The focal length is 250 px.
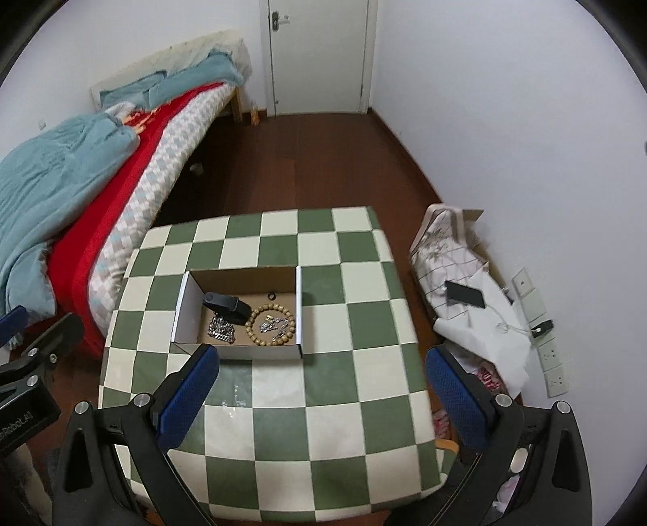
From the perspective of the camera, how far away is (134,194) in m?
0.56

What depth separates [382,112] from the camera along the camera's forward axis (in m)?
1.69

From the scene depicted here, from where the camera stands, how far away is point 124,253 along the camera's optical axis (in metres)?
0.47

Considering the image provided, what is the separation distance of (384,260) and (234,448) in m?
0.40

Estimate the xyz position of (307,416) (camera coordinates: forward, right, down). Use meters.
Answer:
(0.302, -0.019, 0.192)

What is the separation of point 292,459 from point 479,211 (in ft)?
2.95

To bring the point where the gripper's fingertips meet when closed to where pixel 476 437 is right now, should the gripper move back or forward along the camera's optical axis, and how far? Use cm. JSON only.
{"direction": "back", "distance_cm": 7.0}

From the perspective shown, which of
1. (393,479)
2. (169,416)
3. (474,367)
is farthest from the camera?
(474,367)

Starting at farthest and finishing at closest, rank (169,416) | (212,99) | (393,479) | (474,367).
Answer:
(212,99), (474,367), (393,479), (169,416)

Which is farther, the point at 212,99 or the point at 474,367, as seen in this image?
the point at 212,99

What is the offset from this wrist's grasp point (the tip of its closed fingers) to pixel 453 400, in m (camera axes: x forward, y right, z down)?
(-0.050, 0.050, 0.013)

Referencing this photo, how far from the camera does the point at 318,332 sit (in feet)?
1.22

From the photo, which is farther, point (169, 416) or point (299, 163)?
point (299, 163)

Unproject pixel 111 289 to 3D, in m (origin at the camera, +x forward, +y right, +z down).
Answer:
(0.404, -0.465, 0.032)

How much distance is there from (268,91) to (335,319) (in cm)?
216.2

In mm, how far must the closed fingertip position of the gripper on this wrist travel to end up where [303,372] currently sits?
234

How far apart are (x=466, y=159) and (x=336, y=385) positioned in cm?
102.7

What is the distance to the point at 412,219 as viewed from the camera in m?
1.16

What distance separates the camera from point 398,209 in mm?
1195

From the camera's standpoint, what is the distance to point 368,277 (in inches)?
16.92

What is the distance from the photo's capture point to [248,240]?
475mm

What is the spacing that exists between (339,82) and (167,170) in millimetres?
1798

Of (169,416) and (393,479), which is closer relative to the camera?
(169,416)

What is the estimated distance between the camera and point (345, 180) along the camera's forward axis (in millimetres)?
1313

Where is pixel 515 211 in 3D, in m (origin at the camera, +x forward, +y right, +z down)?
(0.636, 0.654, -0.214)

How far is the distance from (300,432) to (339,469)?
77 millimetres

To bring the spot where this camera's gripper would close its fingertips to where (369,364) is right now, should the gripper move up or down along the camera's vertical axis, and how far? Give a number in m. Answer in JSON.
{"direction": "down", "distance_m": 0.094}
